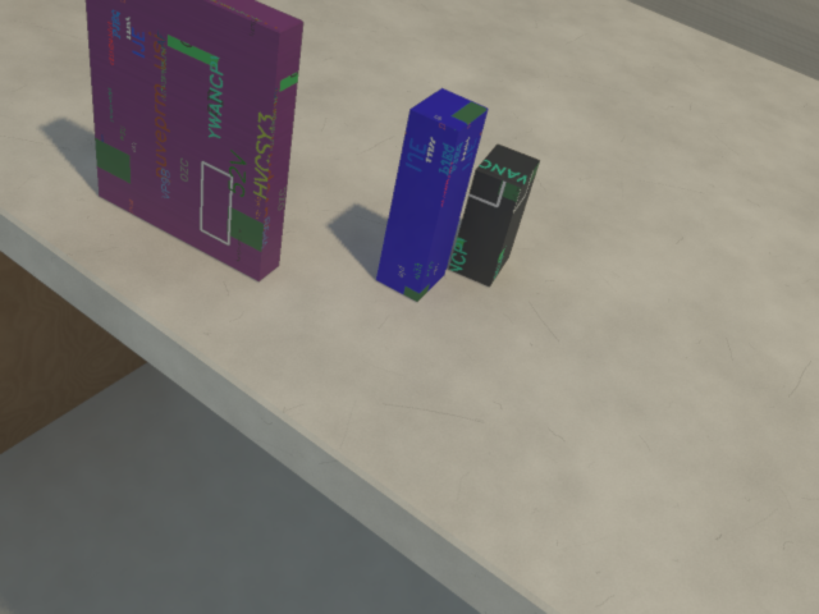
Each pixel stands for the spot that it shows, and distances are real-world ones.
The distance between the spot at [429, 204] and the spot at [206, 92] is 107 mm.
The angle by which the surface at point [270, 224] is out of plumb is 0°.
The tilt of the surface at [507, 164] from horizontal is 0°.
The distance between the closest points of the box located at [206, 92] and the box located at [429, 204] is 48 mm.
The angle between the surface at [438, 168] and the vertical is 0°.
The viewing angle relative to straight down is 50°.
